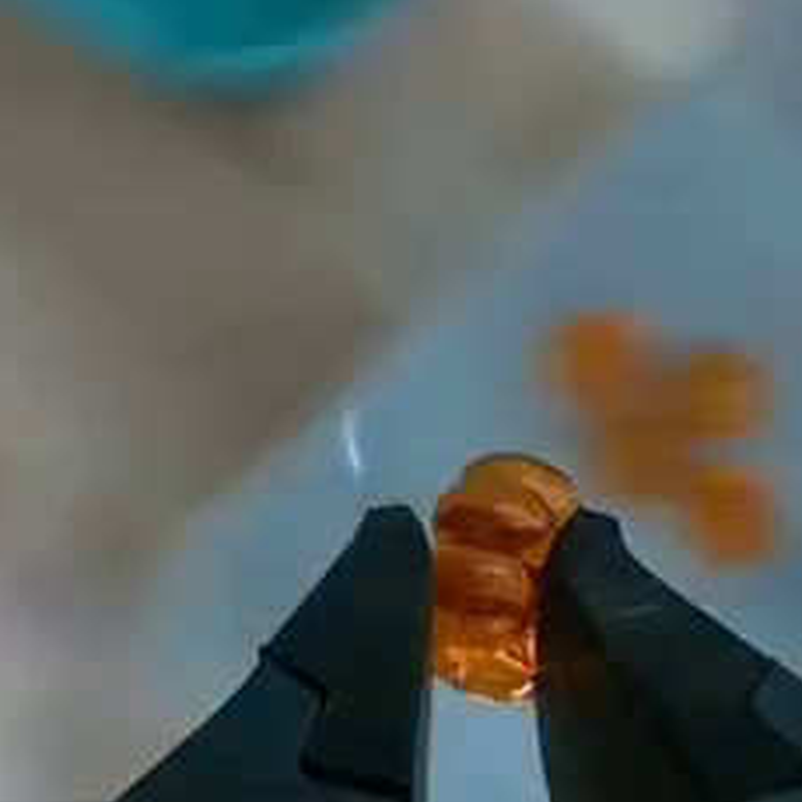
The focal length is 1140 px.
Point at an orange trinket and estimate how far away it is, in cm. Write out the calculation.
Position in the image: (499, 569)
Edge pixels: (463, 691), (518, 456)
Size in the image = sqrt((518 - 463)^2 + (691 - 456)^2) = 241 px
Physical size: about 2.2 cm
Distance = focal length * physical size / size in the image = 1140 * 2.2 / 241 = 10.4 cm
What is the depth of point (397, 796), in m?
0.06
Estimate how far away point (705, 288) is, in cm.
27.6
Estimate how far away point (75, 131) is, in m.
0.26
